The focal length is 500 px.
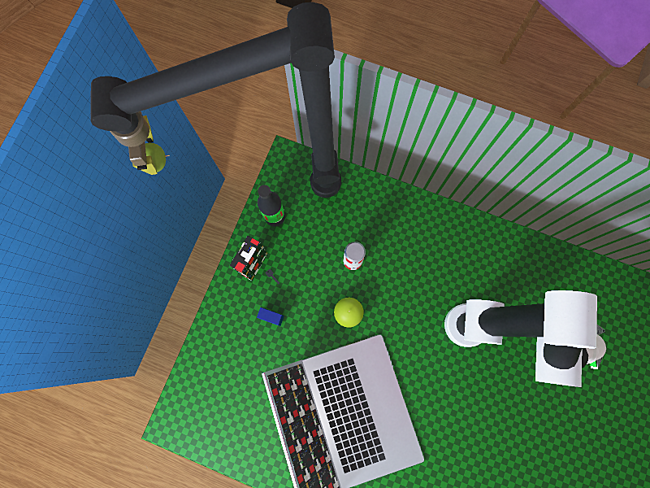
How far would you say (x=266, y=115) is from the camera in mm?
2312

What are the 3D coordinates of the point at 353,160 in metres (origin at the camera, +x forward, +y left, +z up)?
(1.772, -0.103, 0.298)

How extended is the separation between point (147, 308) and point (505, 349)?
132.8cm

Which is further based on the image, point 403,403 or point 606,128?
point 606,128

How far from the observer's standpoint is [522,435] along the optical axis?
127.9 centimetres

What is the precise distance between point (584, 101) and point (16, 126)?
2293mm

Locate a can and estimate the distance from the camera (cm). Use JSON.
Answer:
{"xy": [353, 255], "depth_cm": 124.7}

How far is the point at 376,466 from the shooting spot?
1.257 m

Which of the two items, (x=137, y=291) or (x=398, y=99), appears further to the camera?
(x=137, y=291)

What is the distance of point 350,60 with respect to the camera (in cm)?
119.5

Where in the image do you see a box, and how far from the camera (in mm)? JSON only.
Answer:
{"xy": [249, 258], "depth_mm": 1229}

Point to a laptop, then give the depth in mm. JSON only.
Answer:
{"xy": [343, 416], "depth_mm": 1283}

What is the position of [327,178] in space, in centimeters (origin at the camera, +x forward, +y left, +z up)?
(128.0, -0.7, 16.9)

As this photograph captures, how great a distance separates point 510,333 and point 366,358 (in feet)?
1.333

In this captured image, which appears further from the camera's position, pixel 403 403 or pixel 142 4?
pixel 142 4

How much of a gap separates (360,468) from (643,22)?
1898 mm

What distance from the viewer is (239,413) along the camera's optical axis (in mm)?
1299

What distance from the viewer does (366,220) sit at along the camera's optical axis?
4.607 feet

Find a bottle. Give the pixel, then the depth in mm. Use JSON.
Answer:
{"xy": [270, 206], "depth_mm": 1247}

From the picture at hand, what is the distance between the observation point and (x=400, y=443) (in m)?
1.268

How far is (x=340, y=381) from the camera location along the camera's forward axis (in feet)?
4.266
